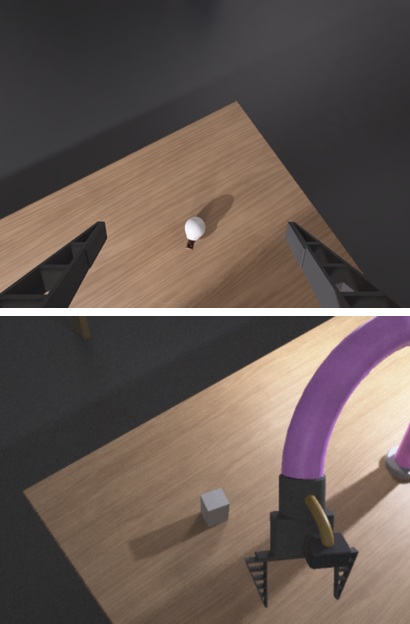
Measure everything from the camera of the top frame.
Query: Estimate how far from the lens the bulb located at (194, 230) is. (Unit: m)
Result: From where the picture was taken, the bulb located at (194, 230) is about 0.33 metres away.
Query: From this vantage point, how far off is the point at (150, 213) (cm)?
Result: From the lens, the point at (150, 213) is about 37 centimetres away.
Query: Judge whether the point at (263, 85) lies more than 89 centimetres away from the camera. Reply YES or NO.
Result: YES
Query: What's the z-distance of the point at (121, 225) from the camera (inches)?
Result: The camera is separated from the point at (121, 225) by 14 inches.
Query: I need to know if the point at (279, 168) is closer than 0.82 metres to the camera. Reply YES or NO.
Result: YES
